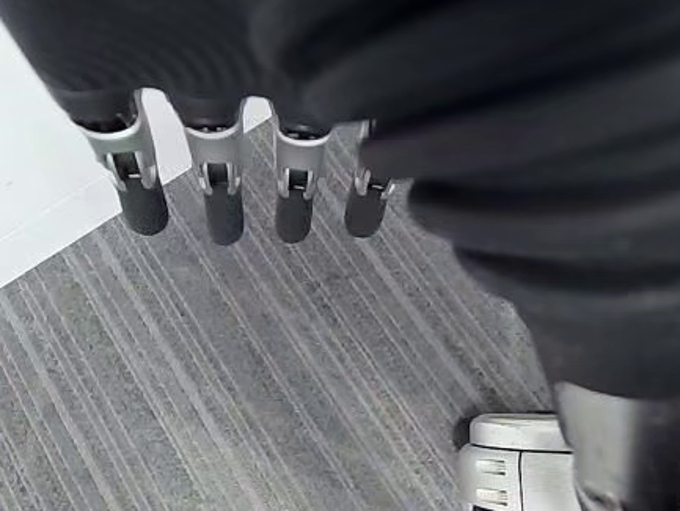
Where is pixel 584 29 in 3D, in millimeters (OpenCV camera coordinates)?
(27, -24, 53)

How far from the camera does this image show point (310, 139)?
0.532 feet

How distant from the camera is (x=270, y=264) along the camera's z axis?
67.6 centimetres

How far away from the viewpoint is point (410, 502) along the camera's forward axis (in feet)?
1.89

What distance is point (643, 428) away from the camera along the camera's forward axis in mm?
89

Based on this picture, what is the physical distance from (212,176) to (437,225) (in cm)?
11.0

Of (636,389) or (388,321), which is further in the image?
(388,321)

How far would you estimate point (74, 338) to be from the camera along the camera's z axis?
65.3cm

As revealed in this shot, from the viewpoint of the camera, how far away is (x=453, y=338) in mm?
634

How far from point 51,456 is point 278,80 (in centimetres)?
70.5

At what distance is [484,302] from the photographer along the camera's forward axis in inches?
25.48

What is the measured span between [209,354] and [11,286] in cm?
30.4

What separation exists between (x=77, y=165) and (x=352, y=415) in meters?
0.46

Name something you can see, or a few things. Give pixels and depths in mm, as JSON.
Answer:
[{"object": "ribbed grey floor", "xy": [138, 441], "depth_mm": 610}]

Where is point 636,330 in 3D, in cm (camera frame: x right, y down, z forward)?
(4.6, 1.2, 7.4)

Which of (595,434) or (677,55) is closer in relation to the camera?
(677,55)

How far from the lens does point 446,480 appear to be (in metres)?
0.58

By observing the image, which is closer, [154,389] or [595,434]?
[595,434]
